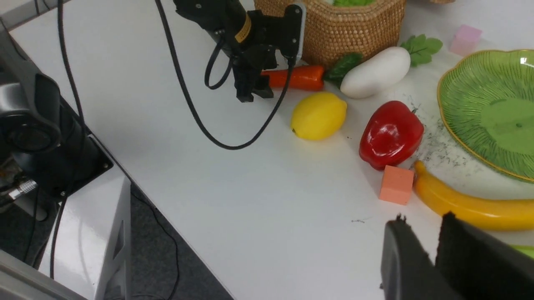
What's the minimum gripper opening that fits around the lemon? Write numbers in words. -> Three inches.
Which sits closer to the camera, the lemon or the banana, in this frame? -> The banana.
